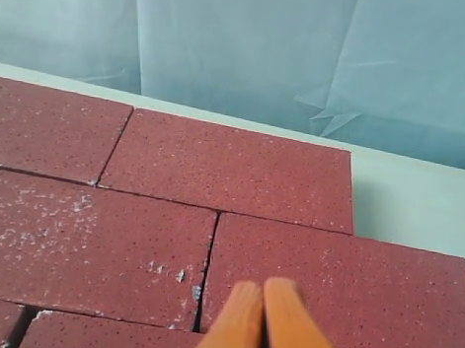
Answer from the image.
Prompt: Left or right of the claw is the red bricks?
Response: left

Prompt: How far in front of the tool tip does the red bricks sit along the gripper's axis, ignoring sideways offset? (Unit: cm) No need to be exact. Just the number.
Response: 36

